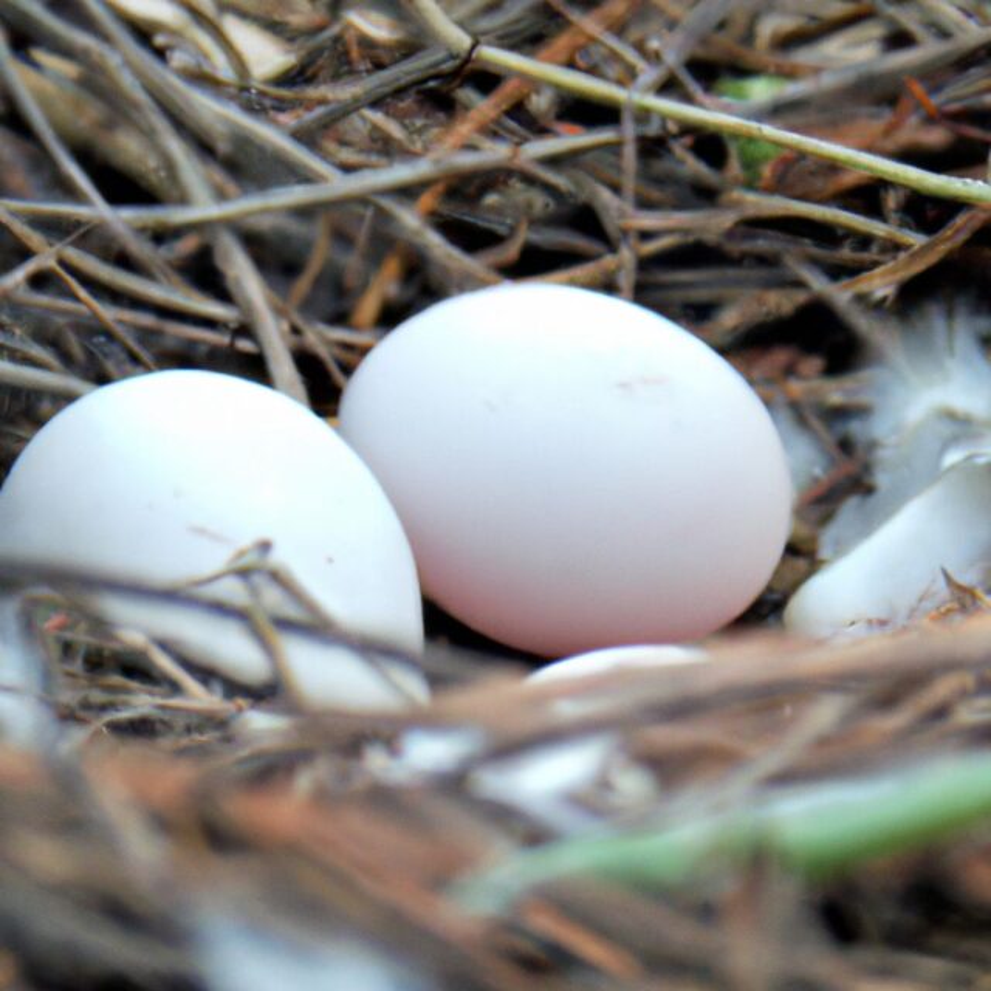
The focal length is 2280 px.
Q: Tell me if the large white egg seen at (573, 468) would slide into a 2 centimetres opening without touching the sides.
A: no
Q: depth from camera for the large white egg seen at (573, 468)
Use centimeters. Leave out the unit.
A: 19.6
